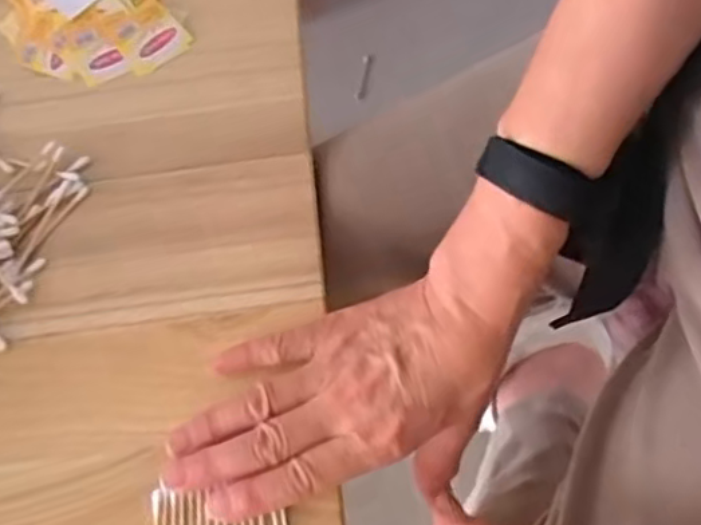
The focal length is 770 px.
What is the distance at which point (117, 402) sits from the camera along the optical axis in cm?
43.6

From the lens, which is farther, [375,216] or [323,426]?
[375,216]

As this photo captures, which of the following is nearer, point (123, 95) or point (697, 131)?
point (697, 131)

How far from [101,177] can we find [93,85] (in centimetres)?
6.9

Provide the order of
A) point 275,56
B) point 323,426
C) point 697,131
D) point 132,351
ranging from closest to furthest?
point 697,131, point 323,426, point 132,351, point 275,56

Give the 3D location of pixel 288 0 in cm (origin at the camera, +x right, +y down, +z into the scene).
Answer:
(-4.2, -18.0, 51.4)

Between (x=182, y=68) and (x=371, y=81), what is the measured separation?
0.616m

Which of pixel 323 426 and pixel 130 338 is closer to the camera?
pixel 323 426

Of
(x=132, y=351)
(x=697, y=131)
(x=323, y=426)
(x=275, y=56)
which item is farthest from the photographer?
(x=275, y=56)

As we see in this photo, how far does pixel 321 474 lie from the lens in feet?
1.301

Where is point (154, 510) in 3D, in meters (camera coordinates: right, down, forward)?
(-0.096, 0.121, 0.410)

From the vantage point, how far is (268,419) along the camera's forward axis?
0.404 metres

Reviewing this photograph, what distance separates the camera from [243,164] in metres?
0.477

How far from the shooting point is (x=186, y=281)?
0.454m

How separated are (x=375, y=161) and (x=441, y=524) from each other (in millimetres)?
214

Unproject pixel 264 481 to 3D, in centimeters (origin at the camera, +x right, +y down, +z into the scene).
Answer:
(-4.1, 10.6, 39.9)

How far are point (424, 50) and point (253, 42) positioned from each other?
2.064ft

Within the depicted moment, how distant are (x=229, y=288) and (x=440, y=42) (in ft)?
2.468

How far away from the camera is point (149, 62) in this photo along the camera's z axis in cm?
50.3

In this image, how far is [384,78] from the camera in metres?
1.088

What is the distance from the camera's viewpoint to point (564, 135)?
34.5cm

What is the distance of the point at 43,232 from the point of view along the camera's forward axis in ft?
1.550

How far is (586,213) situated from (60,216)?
1.005ft
